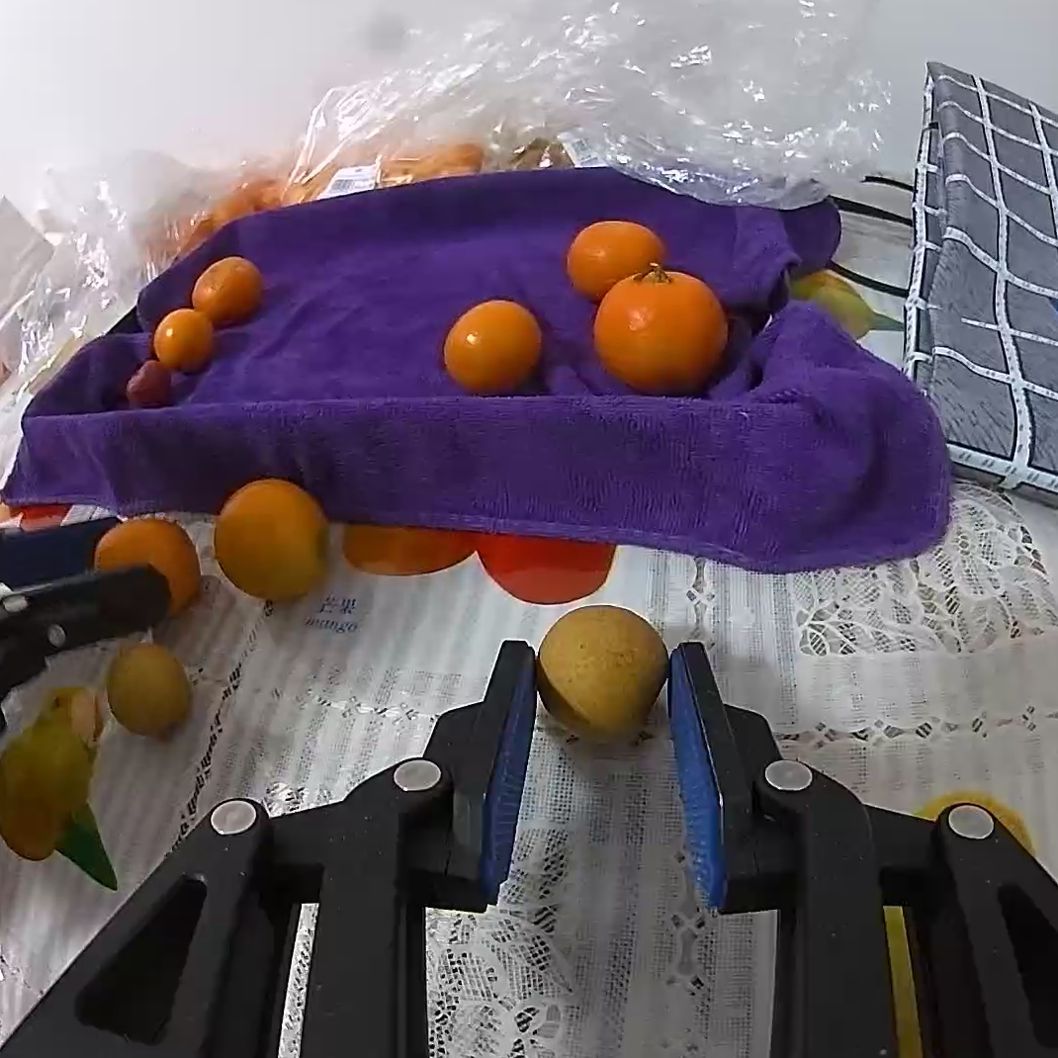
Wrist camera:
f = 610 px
Which direction, left or right, would you tug the small yellow fruit at [148, 688] to get it farther from the middle of the image?
(1) right
(2) left

2

With the photo rotated by one half turn, is the small yellow fruit at [148, 688] to the right or left of the yellow-brown round fruit at [603, 670]?
(1) right
(2) left

1

